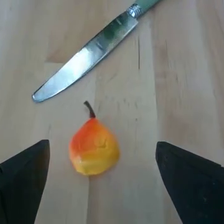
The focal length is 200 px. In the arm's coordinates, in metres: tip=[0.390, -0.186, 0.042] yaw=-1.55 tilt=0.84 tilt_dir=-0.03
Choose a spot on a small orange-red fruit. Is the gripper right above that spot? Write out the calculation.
Small orange-red fruit: at (93, 147)
Going straight down, the gripper lands at: (103, 150)
Gap right in the picture ≈ -0.006 m
Gap up in the picture ≈ 0.001 m
Picture right, in the arm's axes = (cos(yaw), sin(yaw)) = (cos(-1.55), sin(-1.55)) = (0.021, -1.000)
Picture up, in the arm's axes = (-sin(yaw), cos(yaw)) = (1.000, 0.021)
Move = gap right × picture right + gap up × picture up = -0.006 × (0.021, -1.000) + 0.001 × (1.000, 0.021) = (0.001, 0.006) m
New position = tip + move = (0.390, -0.186) + (0.001, 0.006) = (0.391, -0.180) m
Length of the move = √(0.001² + 0.006²) = 0.006 m
Lined up (within 0.02 m)? 0.006 < 0.02, so yes
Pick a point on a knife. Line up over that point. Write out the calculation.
Knife: at (86, 57)
Going straight down, the gripper lands at: (103, 150)
Gap right in the picture ≈ -0.007 m
Gap up in the picture ≈ 0.084 m
Picture right, in the arm's axes = (cos(yaw), sin(yaw)) = (cos(-1.55), sin(-1.55)) = (0.021, -1.000)
Picture up, in the arm's axes = (-sin(yaw), cos(yaw)) = (1.000, 0.021)
Move = gap right × picture right + gap up × picture up = -0.007 × (0.021, -1.000) + 0.084 × (1.000, 0.021) = (0.084, 0.009) m
New position = tip + move = (0.390, -0.186) + (0.084, 0.009) = (0.474, -0.177) m
Length of the move = √(0.084² + 0.009²) = 0.084 m
Lined up before moving (within 0.02 m)? 0.084 ≥ 0.02, so no
